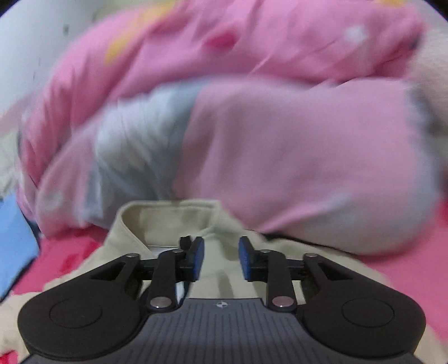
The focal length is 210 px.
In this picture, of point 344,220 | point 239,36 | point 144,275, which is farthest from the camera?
point 239,36

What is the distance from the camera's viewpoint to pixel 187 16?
21.3 cm

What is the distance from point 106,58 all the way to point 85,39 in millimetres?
151

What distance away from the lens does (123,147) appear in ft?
0.75

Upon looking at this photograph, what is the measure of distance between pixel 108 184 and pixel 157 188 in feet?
0.26

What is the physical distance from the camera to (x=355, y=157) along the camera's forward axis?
14.2cm

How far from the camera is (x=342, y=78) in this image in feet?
0.72

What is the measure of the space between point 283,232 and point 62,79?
407 mm

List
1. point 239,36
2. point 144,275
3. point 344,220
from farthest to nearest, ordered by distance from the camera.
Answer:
point 239,36 > point 344,220 > point 144,275

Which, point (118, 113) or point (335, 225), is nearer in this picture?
point (335, 225)

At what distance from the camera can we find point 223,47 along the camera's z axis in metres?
0.20

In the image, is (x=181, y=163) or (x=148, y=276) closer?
(x=148, y=276)

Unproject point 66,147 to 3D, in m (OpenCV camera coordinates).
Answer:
(-0.264, -0.075, 0.273)

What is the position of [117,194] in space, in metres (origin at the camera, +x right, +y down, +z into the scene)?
(-0.148, 0.003, 0.266)

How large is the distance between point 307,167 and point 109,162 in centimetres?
23.4

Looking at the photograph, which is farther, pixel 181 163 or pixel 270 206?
pixel 181 163

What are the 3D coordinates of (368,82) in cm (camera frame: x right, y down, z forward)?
(18.7, -14.1, 18.9)

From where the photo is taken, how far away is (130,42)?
22.4 cm

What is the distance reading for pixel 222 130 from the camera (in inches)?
7.39

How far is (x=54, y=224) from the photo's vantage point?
0.36 m

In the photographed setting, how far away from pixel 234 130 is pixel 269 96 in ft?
0.14

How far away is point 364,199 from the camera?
0.14 metres

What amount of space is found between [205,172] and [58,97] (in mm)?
304
